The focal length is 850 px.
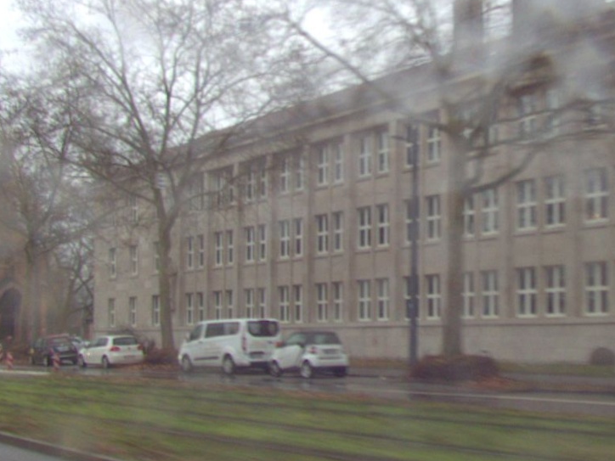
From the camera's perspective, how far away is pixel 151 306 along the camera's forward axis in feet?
189

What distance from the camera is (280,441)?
32.0 feet

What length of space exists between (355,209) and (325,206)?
246cm

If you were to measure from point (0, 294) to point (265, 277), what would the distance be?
141ft

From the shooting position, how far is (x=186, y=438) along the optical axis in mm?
10195

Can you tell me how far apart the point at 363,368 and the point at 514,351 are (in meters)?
6.17

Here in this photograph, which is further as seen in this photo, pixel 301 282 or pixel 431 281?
pixel 301 282

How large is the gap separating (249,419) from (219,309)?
39.7m

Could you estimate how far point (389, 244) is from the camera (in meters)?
39.8

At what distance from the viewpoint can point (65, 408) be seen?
15.0m

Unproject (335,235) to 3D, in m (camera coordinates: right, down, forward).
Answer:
(1.49, 0.27, 43.85)

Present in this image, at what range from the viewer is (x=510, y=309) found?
112 feet

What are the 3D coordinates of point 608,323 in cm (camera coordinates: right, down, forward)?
(1107, 326, 3011)

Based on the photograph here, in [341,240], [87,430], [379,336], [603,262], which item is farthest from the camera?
[341,240]

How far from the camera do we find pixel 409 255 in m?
39.2

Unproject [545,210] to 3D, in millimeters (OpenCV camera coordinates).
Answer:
(9594, -773, 33567)

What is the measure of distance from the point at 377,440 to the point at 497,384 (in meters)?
13.5

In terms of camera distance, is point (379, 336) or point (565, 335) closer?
point (565, 335)

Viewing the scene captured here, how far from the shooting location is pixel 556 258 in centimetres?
3270

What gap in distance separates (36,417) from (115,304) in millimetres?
49889

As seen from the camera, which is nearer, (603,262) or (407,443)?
(407,443)

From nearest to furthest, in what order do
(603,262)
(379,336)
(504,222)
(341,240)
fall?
(603,262)
(504,222)
(379,336)
(341,240)

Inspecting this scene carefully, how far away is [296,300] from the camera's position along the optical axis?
4603 cm
